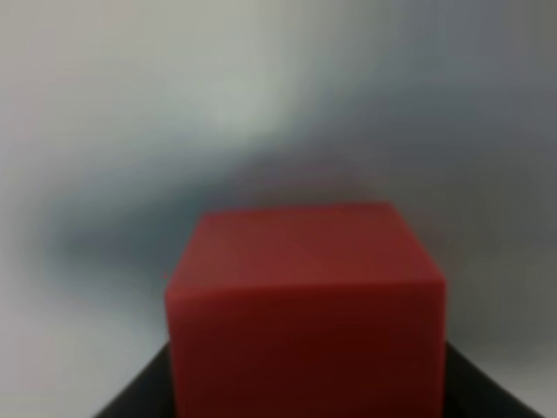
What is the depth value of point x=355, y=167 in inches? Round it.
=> 5 in
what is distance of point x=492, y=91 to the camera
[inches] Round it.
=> 4 in
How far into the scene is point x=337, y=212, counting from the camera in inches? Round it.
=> 5 in
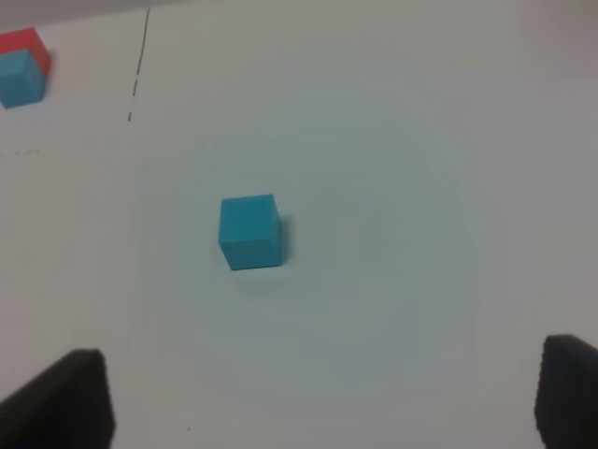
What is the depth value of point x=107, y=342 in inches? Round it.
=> 16 in
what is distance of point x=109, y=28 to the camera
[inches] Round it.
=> 26 in
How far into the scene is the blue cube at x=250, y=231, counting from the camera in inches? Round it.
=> 16 in
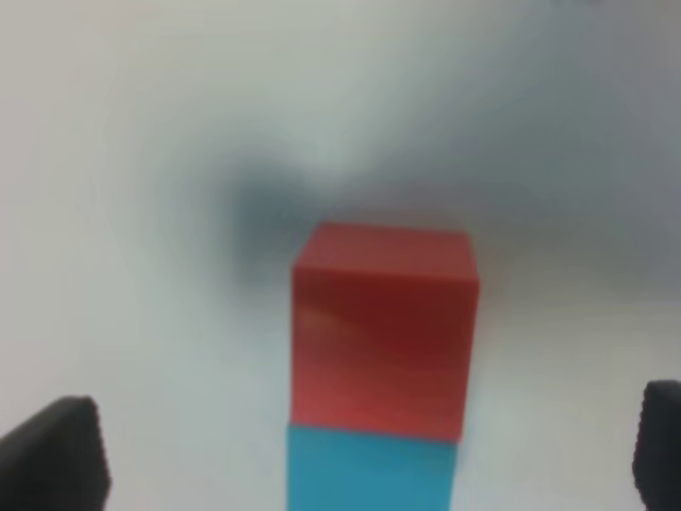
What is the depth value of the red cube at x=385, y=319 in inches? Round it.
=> 6 in
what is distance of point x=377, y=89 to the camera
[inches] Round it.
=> 7 in
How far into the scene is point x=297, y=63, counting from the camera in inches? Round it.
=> 7 in
